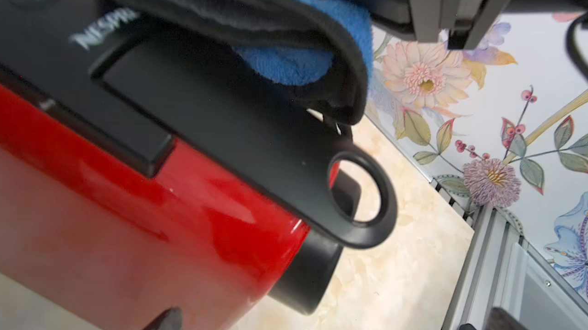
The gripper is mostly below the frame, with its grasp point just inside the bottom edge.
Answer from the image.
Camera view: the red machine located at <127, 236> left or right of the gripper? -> Left, no doubt.
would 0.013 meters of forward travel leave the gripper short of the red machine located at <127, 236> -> yes
